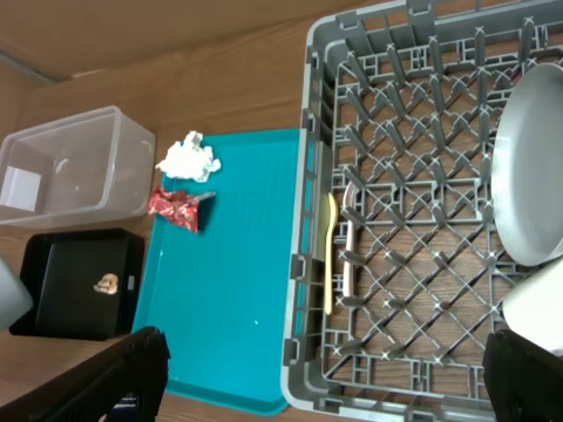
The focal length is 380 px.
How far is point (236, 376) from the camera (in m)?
0.541
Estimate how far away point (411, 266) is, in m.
0.482
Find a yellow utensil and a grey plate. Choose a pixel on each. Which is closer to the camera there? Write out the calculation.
Yellow utensil: pixel (332, 199), depth ~ 51.1 cm
Grey plate: pixel (548, 154), depth ~ 36.1 cm
Comparison: 36.1 < 51.1
Answer: grey plate
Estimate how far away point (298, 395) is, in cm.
41.2
